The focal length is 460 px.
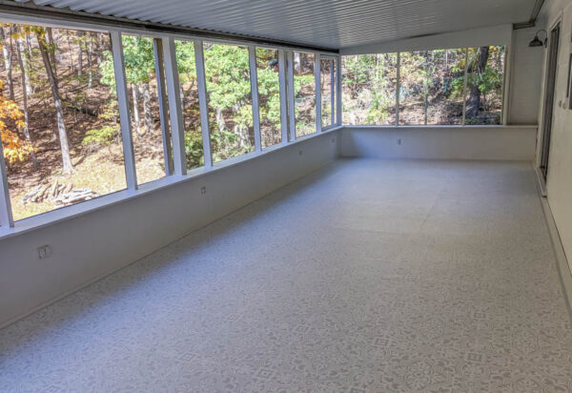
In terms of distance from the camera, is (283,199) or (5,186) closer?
(5,186)

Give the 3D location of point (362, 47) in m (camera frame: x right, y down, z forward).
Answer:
(1.69, -3.29, 10.14)

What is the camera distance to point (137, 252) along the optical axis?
4723mm

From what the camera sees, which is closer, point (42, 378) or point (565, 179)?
point (42, 378)

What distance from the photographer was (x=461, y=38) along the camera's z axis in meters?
9.36

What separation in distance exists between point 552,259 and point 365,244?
5.72ft

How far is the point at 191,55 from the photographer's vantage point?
5621 mm

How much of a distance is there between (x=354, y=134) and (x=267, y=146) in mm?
3569

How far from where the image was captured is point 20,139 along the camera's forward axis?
12.2 ft

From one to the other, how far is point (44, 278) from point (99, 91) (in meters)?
1.80

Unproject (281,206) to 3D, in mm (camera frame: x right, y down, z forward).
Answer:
(-62, 144, 6617)

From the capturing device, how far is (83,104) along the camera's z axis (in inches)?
166

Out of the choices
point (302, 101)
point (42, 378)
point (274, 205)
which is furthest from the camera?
point (302, 101)

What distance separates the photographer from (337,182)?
809 cm

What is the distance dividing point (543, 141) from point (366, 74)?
4.23 metres

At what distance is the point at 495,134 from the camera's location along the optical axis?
378 inches

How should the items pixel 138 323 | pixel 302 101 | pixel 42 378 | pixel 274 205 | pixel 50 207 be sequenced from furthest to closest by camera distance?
pixel 302 101
pixel 274 205
pixel 50 207
pixel 138 323
pixel 42 378

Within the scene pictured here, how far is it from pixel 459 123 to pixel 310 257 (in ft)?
22.2

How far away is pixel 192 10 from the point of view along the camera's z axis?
4383mm

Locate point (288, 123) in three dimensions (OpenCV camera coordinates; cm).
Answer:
(4, -132, 832)

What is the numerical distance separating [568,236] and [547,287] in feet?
2.20

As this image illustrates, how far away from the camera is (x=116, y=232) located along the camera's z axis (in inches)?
175
